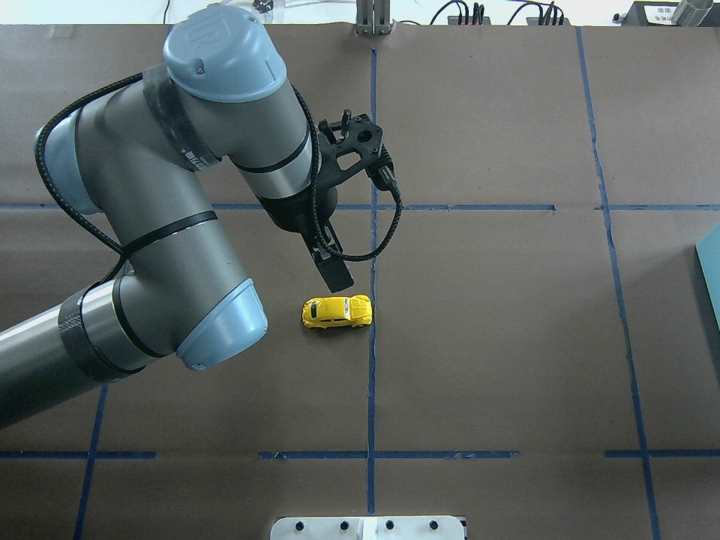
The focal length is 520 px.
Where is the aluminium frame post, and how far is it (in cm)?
(372, 17), 99.2 cm
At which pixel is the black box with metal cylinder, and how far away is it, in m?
(659, 13), 1.102 m
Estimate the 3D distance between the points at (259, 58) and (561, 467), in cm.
67.3
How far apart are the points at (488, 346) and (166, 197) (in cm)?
56.4
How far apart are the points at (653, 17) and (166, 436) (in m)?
1.207
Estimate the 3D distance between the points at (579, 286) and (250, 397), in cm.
54.7
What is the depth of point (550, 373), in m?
0.799
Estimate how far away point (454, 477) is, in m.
0.748
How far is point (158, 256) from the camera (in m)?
0.388
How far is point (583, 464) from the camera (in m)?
0.756
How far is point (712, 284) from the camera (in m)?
0.834
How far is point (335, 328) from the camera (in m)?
0.819
